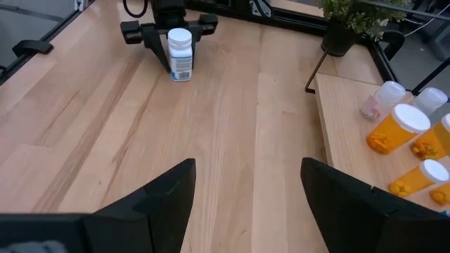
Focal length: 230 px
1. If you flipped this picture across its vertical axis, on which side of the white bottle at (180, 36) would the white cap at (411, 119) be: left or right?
left
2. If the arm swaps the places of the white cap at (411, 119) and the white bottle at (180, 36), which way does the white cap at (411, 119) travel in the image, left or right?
left
